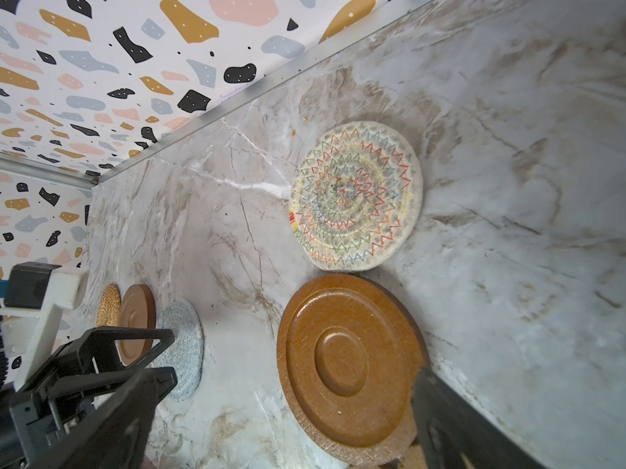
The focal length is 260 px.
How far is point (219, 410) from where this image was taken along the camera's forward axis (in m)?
0.249

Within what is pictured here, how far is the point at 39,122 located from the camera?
1.342 ft

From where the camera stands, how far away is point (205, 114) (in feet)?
1.218

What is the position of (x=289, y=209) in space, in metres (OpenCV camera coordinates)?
(-0.021, -0.021, 0.228)

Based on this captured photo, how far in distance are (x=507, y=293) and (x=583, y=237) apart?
38 millimetres

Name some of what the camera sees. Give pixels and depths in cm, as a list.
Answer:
- brown disc [349,366]: 18.4 cm

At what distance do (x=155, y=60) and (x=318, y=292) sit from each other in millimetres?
319

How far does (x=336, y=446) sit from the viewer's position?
0.573 ft

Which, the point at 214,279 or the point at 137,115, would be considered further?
the point at 137,115

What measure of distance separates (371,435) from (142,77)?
42.9 centimetres

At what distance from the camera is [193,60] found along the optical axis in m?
0.295

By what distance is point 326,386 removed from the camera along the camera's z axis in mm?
187

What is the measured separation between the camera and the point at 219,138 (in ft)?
1.040

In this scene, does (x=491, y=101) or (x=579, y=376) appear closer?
(x=579, y=376)

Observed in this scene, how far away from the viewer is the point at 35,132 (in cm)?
44.1

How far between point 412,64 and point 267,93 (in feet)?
0.486

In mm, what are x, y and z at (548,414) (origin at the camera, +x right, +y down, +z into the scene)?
(105, 76, 133)

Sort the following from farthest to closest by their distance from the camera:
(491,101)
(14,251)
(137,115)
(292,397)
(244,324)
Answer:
(14,251), (137,115), (244,324), (292,397), (491,101)
